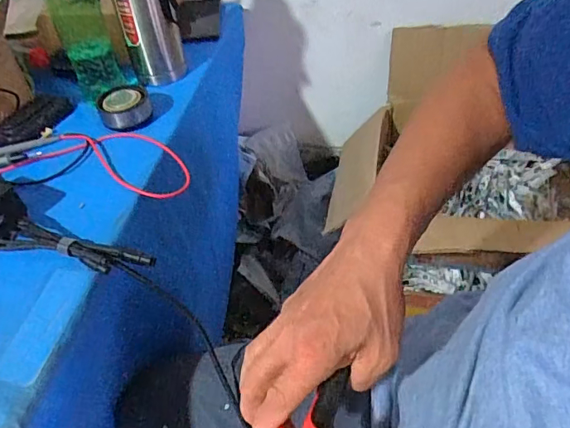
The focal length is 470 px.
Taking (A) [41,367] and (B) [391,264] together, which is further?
(A) [41,367]

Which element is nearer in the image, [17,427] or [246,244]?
[17,427]

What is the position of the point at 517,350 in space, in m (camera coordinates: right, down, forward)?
(0.140, 0.082, 0.285)

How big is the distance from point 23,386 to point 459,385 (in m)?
0.332

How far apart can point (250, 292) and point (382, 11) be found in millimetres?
644

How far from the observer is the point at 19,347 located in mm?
403

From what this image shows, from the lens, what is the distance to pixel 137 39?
65.3 cm

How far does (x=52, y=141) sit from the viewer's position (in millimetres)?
603

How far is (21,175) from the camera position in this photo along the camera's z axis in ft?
1.841

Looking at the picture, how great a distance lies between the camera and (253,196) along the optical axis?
1.027 meters

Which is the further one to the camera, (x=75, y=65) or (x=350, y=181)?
(x=350, y=181)

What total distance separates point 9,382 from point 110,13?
1.781ft

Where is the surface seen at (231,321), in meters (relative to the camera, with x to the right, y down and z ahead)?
(-0.122, 0.244, 1.074)

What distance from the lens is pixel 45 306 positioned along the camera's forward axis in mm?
431

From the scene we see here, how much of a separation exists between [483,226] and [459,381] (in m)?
0.436

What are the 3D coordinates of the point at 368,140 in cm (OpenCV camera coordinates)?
(16.3, -14.4, 92.6)

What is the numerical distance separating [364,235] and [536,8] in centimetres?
19.6

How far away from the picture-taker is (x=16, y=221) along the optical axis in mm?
480

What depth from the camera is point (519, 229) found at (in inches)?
27.37

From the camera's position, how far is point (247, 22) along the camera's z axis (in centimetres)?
94.1

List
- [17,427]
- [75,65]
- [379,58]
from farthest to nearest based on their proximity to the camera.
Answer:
[379,58] > [75,65] > [17,427]

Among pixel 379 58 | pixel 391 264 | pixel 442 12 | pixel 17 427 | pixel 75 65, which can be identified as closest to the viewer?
pixel 391 264

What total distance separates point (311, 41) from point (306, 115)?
0.185 m
